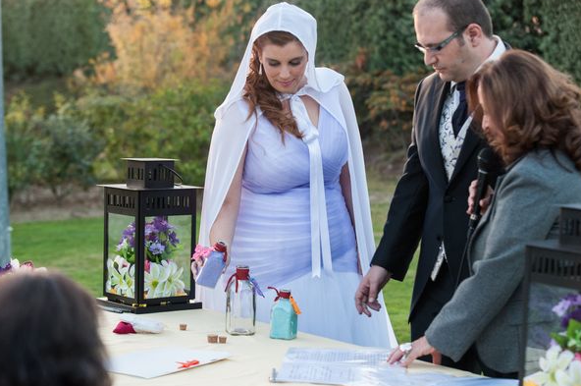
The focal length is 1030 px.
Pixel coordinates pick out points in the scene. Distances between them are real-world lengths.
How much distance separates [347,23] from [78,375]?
40.0 ft

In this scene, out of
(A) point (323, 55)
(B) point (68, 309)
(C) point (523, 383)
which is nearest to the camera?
(B) point (68, 309)

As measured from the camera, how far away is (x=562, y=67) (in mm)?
10138

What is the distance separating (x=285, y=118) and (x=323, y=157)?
215mm

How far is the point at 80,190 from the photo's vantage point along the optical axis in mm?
12361

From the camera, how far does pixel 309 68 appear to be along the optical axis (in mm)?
4047

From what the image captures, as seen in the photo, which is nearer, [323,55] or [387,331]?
[387,331]

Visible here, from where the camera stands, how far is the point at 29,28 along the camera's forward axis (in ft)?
60.0

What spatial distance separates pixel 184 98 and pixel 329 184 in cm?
833

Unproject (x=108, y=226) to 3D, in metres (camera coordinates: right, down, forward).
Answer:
(-0.70, 0.13, 3.92)

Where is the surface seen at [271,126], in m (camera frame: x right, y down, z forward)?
(-0.07, -0.26, 3.98)

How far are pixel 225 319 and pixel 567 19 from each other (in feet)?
23.7

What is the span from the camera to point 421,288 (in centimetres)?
357

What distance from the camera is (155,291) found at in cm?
377

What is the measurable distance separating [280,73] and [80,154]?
26.6 ft

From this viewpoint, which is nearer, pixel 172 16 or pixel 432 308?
pixel 432 308

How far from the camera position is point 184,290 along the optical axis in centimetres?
385

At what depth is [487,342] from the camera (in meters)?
2.74

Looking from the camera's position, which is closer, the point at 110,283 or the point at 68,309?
the point at 68,309

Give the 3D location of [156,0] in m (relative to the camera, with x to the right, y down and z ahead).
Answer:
(-1.86, -2.67, 14.18)

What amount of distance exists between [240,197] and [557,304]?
6.52ft

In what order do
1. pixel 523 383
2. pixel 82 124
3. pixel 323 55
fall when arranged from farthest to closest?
pixel 323 55 → pixel 82 124 → pixel 523 383

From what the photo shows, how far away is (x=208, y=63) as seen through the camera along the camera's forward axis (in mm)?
13996
